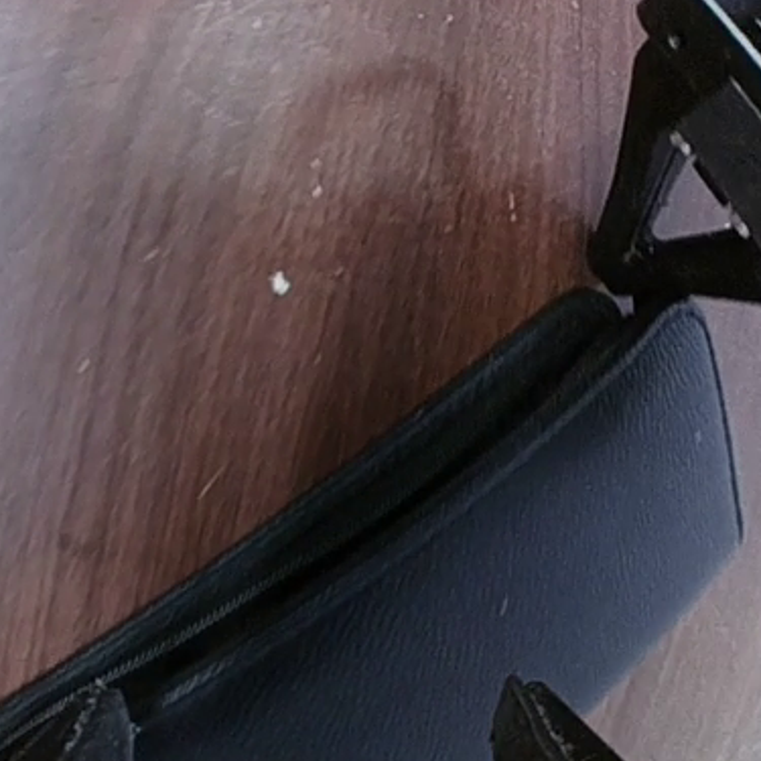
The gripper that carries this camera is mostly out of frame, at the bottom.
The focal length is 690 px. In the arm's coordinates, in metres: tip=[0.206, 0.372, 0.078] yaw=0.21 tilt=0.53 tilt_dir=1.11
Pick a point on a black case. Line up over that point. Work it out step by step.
Black case: at (538, 522)
Going straight down, the gripper lands at: (220, 597)
Error right in the image ≈ 0.074 m
Error up in the image ≈ 0.013 m
Image right, in the arm's axes = (cos(yaw), sin(yaw)) = (cos(0.21), sin(0.21)) = (0.978, 0.208)
Image up, in the arm's axes = (-sin(yaw), cos(yaw)) = (-0.208, 0.978)
Move = error right × image right + error up × image up = 0.074 × (0.978, 0.208) + 0.013 × (-0.208, 0.978) = (0.070, 0.028) m
Goal = tip + move = (0.206, 0.372) + (0.070, 0.028) = (0.276, 0.400) m
Distance to move = √(0.070² + 0.028²) = 0.075 m
Lined up to begin with (within 0.02 m)? 0.075 ≥ 0.02, so no
